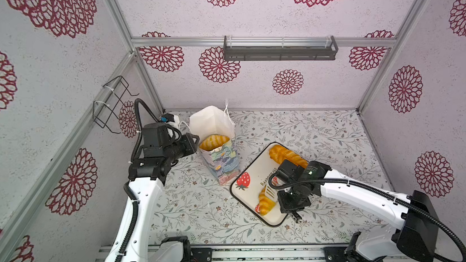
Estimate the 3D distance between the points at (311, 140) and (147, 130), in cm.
81.7
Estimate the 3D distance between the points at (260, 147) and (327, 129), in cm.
38.5
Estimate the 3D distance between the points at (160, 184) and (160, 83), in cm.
78.1
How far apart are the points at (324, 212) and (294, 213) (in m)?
0.244
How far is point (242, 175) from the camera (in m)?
0.964
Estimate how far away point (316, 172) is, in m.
0.556
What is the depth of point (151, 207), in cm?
47.0
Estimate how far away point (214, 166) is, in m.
0.813
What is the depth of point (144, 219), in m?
0.441
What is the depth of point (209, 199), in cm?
90.6
